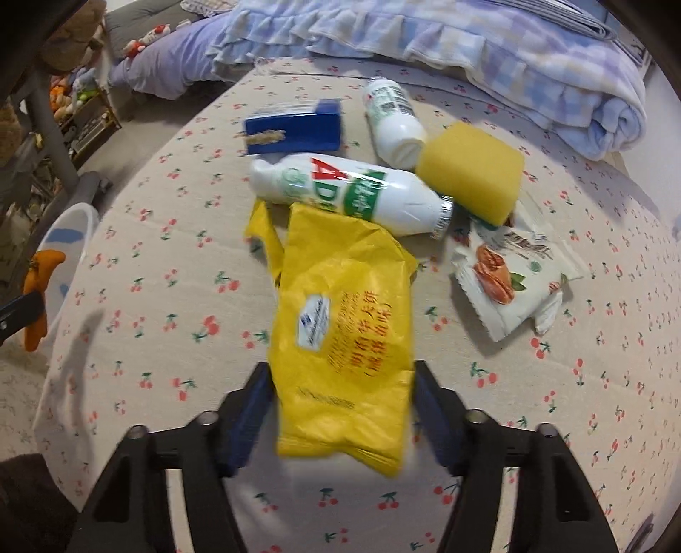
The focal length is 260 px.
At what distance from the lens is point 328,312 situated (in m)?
0.112

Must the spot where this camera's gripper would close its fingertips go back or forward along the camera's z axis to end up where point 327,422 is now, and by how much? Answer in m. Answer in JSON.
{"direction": "back", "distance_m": 0.028}

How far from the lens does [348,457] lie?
10.7cm

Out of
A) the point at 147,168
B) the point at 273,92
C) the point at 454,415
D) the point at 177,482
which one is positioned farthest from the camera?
the point at 273,92

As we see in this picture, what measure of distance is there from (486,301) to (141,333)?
0.192 meters

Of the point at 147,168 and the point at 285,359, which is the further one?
the point at 147,168

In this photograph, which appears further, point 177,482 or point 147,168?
point 147,168

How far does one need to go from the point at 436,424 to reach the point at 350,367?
0.140 ft

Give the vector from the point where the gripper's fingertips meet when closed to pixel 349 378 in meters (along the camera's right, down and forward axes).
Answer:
(0.002, -0.003, -0.023)

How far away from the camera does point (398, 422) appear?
3.95 inches

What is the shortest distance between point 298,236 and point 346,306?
0.041m

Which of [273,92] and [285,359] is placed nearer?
[285,359]

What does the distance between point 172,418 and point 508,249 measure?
20.9 centimetres

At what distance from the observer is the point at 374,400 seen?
0.342 ft

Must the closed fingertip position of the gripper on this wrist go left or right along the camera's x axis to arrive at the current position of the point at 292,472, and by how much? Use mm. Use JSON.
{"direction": "left", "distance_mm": 25}

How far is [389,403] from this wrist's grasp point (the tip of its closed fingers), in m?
0.033

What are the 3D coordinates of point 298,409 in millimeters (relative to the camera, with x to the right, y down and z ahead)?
(-19, 46, 102)

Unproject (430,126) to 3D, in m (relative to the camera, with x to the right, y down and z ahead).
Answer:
(0.078, -0.152, 0.186)

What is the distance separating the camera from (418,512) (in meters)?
0.094

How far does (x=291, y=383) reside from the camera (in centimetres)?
10.5

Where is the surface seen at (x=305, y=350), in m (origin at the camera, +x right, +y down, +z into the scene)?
(-0.016, 0.021, 0.109)

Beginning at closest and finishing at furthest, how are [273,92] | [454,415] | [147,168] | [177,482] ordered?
[454,415]
[177,482]
[147,168]
[273,92]

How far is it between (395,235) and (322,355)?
68 mm

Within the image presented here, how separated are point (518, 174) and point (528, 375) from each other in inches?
4.59

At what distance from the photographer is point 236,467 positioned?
6.4 centimetres

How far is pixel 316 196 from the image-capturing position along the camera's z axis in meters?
0.122

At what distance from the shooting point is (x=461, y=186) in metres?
0.117
